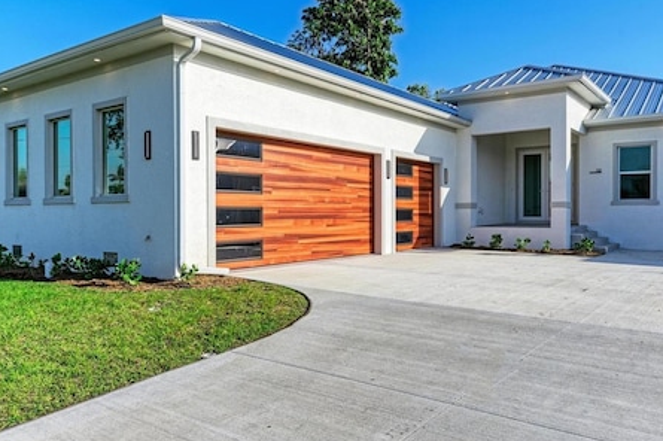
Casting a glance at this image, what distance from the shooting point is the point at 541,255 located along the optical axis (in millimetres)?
11404

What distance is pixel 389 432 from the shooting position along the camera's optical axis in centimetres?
274

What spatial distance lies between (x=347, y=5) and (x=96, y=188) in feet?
66.9

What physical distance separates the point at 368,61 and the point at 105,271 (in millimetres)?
20485

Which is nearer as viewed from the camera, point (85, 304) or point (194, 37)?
point (85, 304)

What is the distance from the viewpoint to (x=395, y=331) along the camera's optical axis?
15.4ft

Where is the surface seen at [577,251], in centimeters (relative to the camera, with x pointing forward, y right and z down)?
(1170, 628, 78)

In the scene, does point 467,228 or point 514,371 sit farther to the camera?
point 467,228

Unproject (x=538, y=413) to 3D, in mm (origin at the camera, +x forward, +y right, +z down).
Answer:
(2868, 1279, 1189)

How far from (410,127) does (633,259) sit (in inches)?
244

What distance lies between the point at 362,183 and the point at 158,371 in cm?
817

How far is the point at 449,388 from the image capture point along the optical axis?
10.9ft

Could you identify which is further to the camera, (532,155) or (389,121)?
(532,155)

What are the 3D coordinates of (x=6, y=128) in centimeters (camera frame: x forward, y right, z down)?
(1104, -690, -198)

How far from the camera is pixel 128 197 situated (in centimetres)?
846

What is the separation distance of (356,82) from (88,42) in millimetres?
5082

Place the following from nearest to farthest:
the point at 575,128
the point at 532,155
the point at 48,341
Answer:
the point at 48,341 < the point at 575,128 < the point at 532,155

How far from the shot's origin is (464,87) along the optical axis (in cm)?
1506

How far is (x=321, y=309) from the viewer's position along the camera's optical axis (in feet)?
18.4

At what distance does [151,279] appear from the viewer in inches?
313

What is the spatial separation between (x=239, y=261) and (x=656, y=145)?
11.5m

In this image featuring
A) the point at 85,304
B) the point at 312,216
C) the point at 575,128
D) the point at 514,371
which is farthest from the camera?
the point at 575,128

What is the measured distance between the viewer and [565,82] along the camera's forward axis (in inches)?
461
